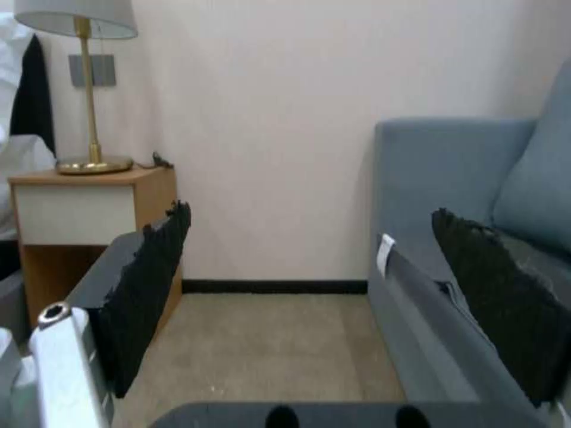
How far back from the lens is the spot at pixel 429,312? It's 62.8 cm away.
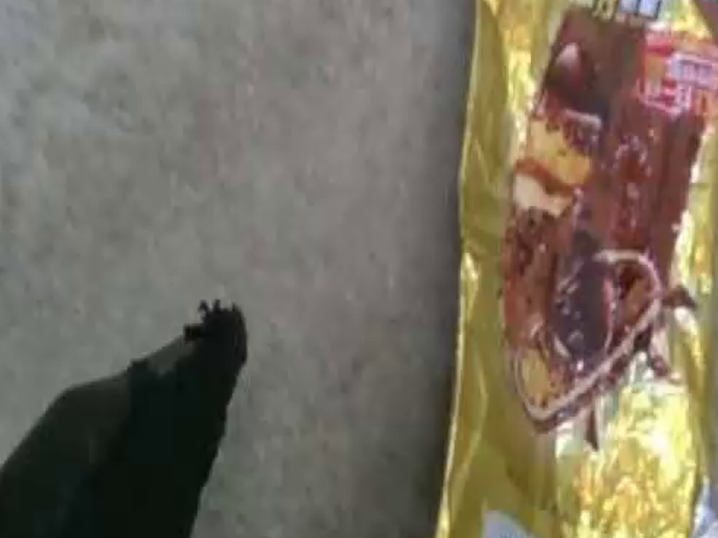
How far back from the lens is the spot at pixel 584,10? It's 17.9 cm away.
